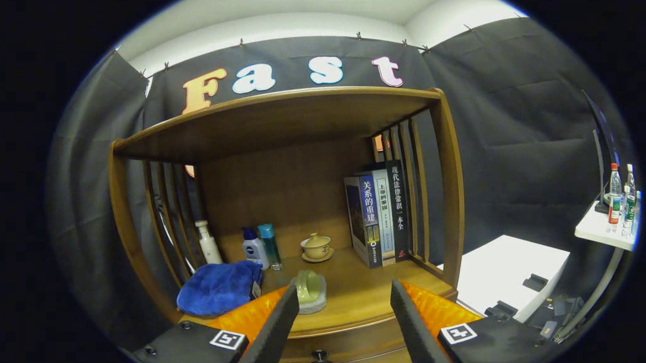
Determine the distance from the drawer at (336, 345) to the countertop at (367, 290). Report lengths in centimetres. 14.5
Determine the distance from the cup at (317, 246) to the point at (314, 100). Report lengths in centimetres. 40.1
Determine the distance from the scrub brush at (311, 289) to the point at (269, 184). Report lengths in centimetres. 36.9
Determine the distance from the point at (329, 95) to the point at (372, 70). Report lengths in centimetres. 124.1
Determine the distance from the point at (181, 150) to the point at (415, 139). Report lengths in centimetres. 48.5
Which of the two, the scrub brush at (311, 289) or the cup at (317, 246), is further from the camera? cup
